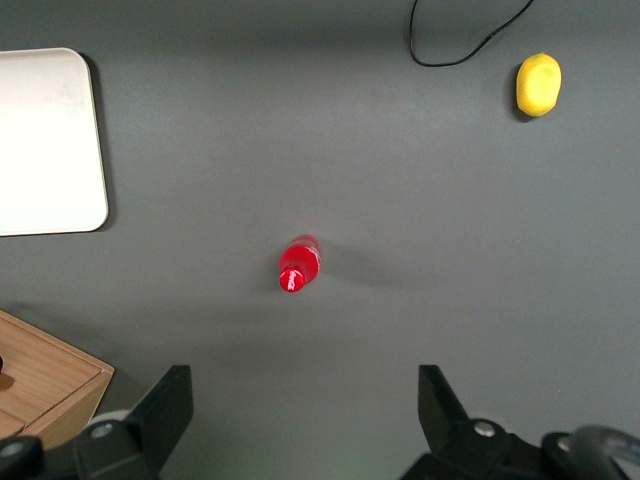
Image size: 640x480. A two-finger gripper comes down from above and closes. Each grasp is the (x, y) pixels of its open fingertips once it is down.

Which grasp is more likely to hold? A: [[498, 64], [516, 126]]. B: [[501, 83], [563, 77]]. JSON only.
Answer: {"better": "B", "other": "slips"}

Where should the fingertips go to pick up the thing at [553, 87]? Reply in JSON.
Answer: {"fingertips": [[526, 56], [539, 119]]}

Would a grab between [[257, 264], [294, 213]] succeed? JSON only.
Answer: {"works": false, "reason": "misses"}

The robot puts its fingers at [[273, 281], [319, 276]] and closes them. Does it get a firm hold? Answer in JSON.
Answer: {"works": true}

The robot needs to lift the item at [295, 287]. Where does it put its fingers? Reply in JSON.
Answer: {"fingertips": [[271, 261], [324, 280]]}

